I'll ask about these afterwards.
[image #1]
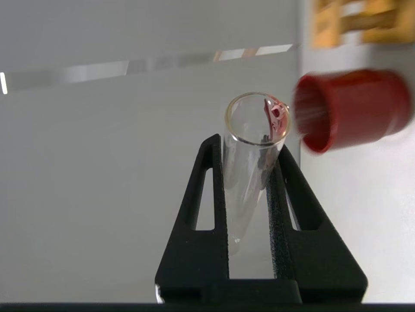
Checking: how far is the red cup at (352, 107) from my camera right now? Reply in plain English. The picture puts the red cup at (352, 107) at a depth of 244 mm.
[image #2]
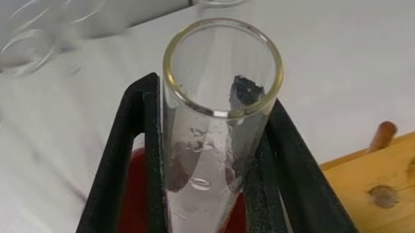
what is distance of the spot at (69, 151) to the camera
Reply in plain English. The distance between the camera and the spot at (69, 151) comes out to 328 mm.
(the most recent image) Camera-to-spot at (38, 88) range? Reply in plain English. Seen from the camera, the spot at (38, 88) lies at a depth of 354 mm.
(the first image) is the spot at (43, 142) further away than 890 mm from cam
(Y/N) N
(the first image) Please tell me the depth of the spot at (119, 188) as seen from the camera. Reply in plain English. The distance from the camera to the spot at (119, 188) is 472 mm.
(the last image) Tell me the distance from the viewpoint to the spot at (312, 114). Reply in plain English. The spot at (312, 114) appears at a camera distance of 318 mm.
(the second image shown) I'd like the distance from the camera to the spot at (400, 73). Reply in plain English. The estimated depth of the spot at (400, 73) from the camera is 325 mm.
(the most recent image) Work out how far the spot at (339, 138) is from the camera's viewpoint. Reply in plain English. In camera coordinates, the spot at (339, 138) has a depth of 308 mm.
